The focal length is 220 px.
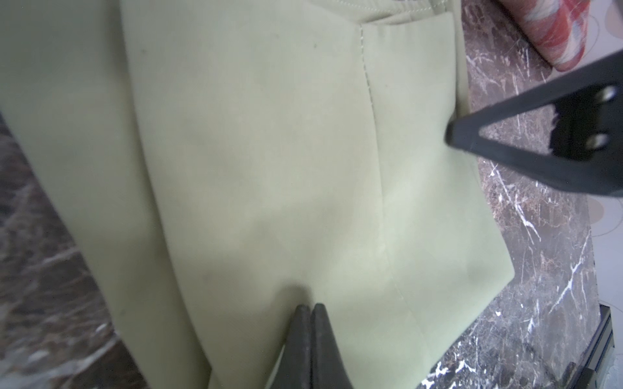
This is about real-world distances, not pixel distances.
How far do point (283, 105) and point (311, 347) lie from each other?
3.24 inches

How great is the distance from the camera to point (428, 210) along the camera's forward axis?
0.13 metres

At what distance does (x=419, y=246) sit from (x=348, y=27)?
0.368 feet

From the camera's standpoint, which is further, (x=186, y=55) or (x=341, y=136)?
(x=341, y=136)

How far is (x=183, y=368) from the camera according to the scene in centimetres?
7.6

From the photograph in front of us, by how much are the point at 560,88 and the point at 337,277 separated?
14.6cm

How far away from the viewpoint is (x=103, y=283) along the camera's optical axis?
0.07 meters

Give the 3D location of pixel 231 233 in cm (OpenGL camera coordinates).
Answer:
(-2.9, -1.3, -8.1)

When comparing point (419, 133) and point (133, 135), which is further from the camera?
point (419, 133)

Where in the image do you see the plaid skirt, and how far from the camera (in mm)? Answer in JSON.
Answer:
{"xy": [560, 29], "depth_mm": 275}

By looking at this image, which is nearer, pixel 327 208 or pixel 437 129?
pixel 327 208

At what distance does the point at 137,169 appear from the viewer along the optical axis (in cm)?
7.1

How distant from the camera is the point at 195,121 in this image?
0.247 ft

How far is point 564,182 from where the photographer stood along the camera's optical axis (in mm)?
114

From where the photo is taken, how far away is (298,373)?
0.06m

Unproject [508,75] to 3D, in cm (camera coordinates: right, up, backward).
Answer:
(23.5, 13.2, -25.7)

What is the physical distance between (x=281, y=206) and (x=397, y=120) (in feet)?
0.25

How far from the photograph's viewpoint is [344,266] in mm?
104
